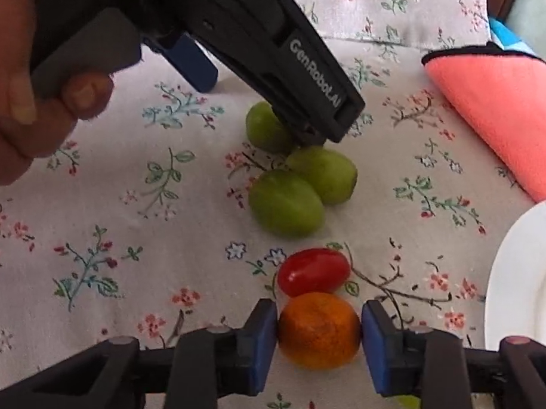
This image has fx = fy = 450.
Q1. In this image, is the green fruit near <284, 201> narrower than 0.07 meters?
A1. yes

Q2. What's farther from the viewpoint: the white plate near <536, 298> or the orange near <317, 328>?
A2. white plate

